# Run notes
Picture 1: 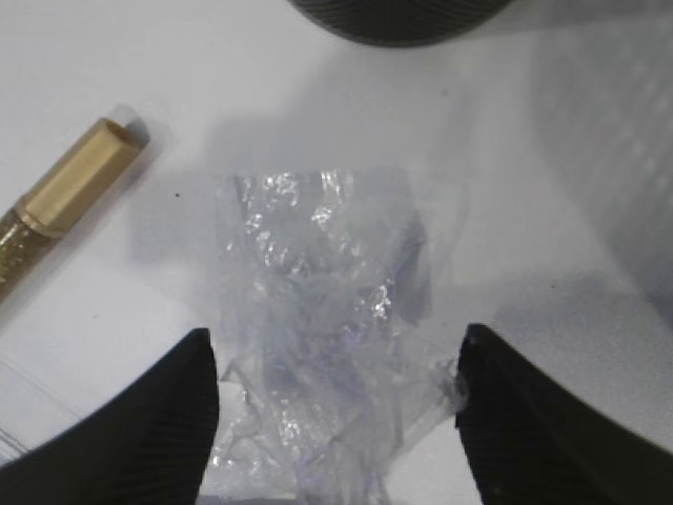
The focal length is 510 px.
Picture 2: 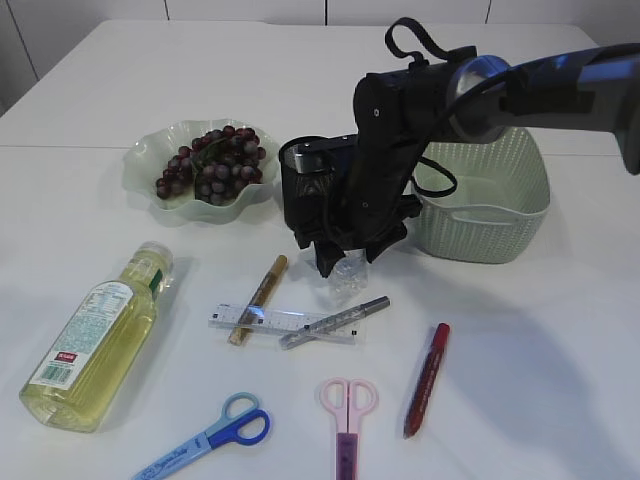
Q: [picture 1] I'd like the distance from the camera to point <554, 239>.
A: 13.4 centimetres
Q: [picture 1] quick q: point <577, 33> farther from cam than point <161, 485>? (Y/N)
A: Y
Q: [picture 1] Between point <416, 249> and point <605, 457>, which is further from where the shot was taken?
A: point <416, 249>
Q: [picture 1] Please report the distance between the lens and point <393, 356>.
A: 14.1 centimetres
